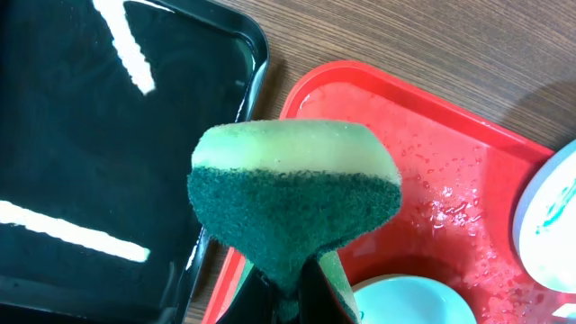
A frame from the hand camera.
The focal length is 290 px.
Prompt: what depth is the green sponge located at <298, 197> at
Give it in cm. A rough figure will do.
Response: Maybe 7 centimeters.

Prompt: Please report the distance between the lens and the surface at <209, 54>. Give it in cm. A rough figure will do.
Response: I'd estimate 21 centimeters.

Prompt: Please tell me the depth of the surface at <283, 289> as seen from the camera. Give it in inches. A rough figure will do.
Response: Depth: 3 inches.

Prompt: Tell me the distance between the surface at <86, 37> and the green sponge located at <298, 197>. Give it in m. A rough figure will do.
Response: Somewhere around 0.22 meters.

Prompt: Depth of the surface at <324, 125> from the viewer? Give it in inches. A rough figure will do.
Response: It's about 3 inches away.

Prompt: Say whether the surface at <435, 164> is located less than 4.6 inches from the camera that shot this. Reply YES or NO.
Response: NO

